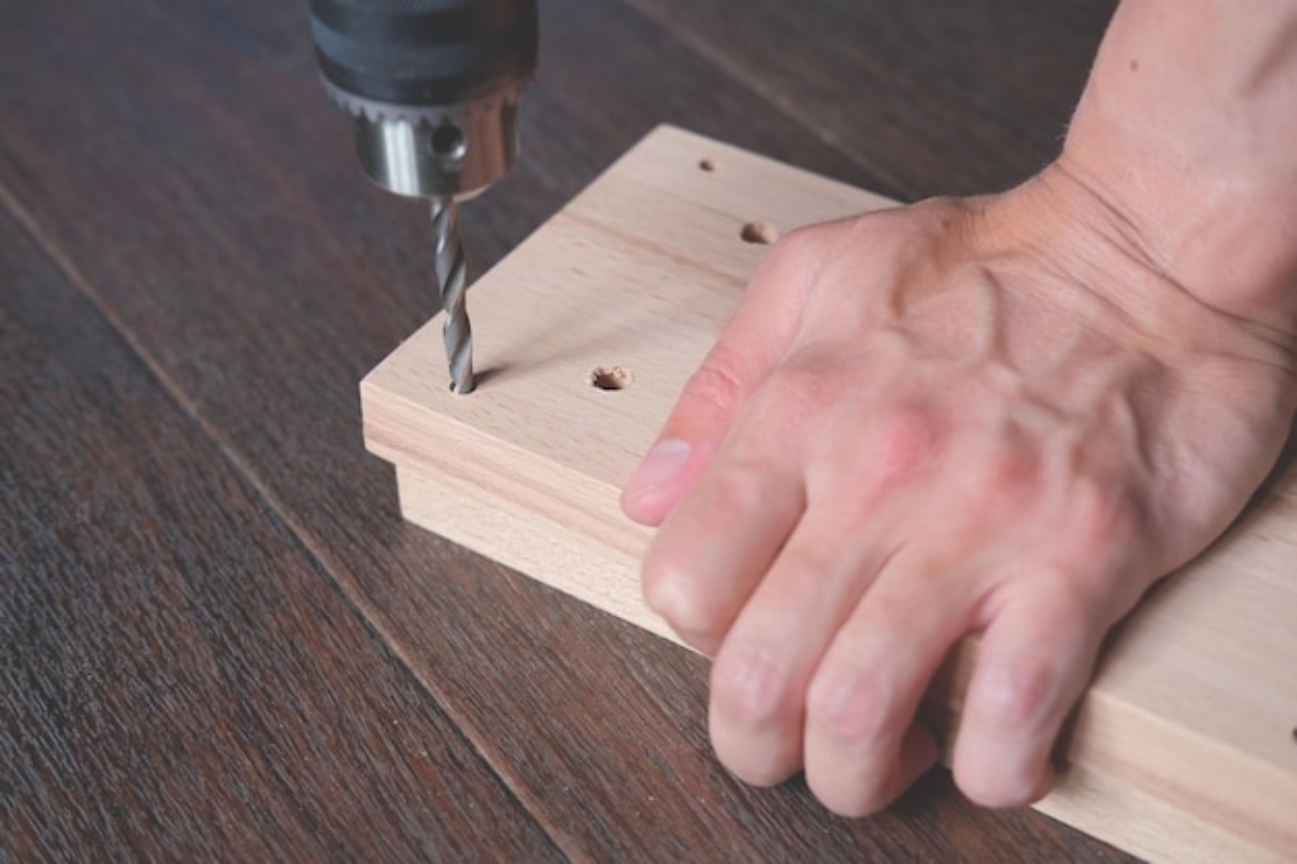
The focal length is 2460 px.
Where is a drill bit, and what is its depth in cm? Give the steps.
Position in the image: (452, 295)
Endpoints: (444, 199), (460, 394)
Size in pixels = sqrt((460 - 444)^2 + (394 - 199)^2) = 196 px
Physical size ≈ 4.1 cm
Depth = focal length * physical size / size in pixels = 2460 * 4.1 / 196 = 51.5 cm
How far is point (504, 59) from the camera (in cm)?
46.2
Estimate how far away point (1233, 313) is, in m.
0.512
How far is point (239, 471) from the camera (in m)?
0.563
